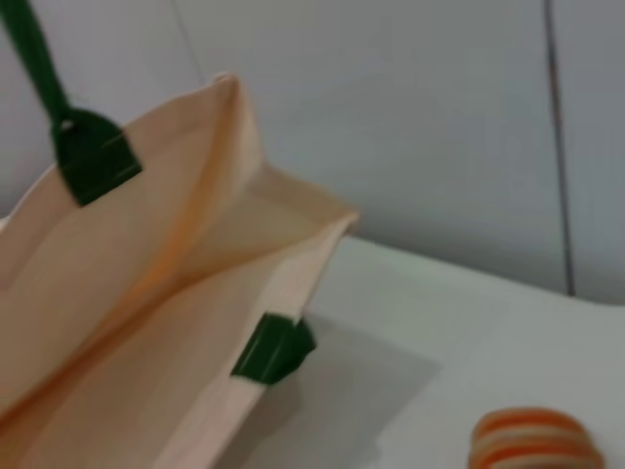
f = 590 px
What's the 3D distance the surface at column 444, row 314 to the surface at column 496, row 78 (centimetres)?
Roughly 17.8 centimetres.
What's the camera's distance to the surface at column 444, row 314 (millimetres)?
Roughly 455 millimetres.
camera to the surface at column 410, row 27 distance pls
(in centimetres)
Roughly 45.4 centimetres.
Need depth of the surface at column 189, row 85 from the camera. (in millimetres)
Roughly 703 millimetres.
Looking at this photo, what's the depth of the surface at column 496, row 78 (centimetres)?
Roughly 42.7 centimetres.
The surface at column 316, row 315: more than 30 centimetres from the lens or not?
Yes.
